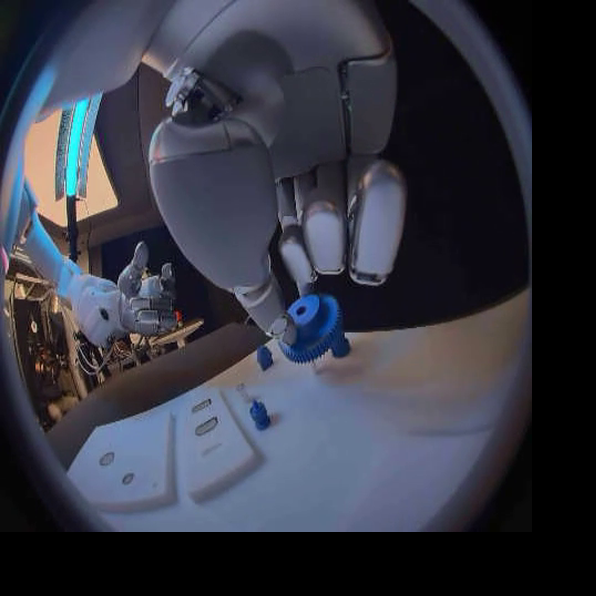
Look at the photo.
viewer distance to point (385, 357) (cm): 10.6
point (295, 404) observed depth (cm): 11.1
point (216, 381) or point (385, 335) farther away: point (216, 381)
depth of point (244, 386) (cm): 16.2
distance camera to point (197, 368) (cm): 25.7
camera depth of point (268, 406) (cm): 11.9
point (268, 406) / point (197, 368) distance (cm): 20.9
